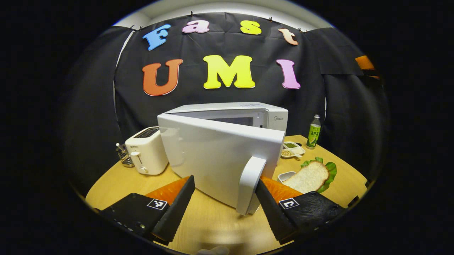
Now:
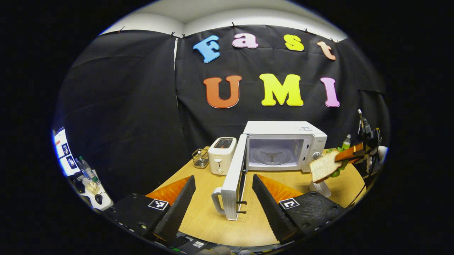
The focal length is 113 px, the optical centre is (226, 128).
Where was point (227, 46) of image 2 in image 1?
[176, 33]
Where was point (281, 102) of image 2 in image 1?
[227, 84]
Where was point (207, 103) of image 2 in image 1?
[143, 92]
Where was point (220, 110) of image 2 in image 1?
[157, 98]
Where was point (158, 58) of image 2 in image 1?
[109, 49]
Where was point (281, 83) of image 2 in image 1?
[229, 64]
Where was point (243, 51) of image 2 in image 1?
[190, 36]
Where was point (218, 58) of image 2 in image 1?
[163, 45]
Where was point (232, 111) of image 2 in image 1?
[170, 99]
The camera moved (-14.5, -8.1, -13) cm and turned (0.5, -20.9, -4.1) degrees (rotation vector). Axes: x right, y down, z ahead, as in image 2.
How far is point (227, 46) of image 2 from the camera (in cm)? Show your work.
Same point in image 1: (176, 33)
Lens distortion: too large to triangulate
Depth ≈ 72.3 cm
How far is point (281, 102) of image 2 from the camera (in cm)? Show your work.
Same point in image 1: (227, 84)
Lens distortion: too large to triangulate
Depth ≈ 78.0 cm
